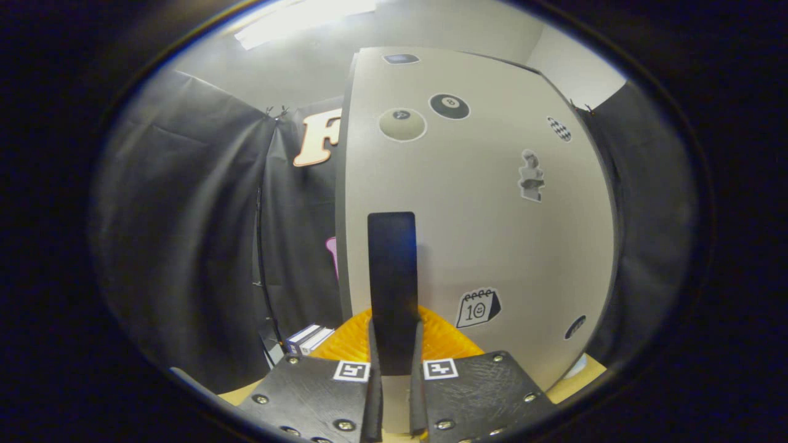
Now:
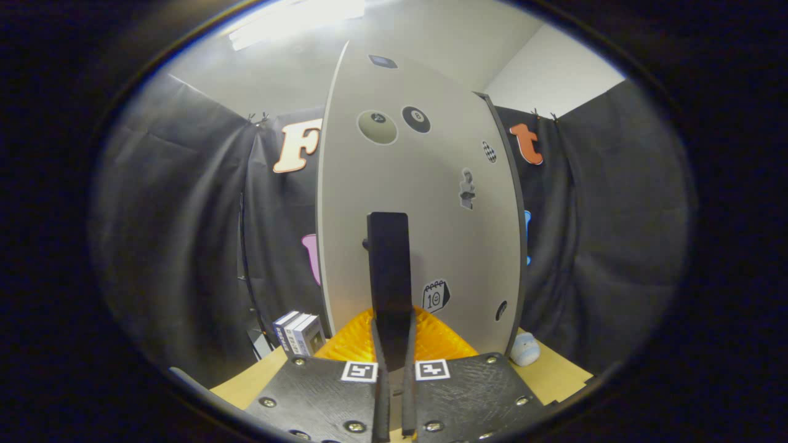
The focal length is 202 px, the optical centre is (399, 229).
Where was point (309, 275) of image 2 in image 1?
[334, 283]
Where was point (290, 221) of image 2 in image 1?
[313, 222]
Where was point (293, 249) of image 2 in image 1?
[316, 253]
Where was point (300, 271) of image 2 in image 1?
[323, 278]
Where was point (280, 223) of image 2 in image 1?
[306, 223]
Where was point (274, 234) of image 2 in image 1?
[301, 235]
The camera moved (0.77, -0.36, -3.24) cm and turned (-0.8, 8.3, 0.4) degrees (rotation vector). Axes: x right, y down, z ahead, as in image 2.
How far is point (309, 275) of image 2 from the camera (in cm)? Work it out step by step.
Same point in image 1: (334, 283)
Lens distortion: too large to triangulate
Depth ~ 74.8 cm
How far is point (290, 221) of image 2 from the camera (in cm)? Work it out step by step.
Same point in image 1: (313, 222)
Lens distortion: too large to triangulate
Depth ~ 74.8 cm
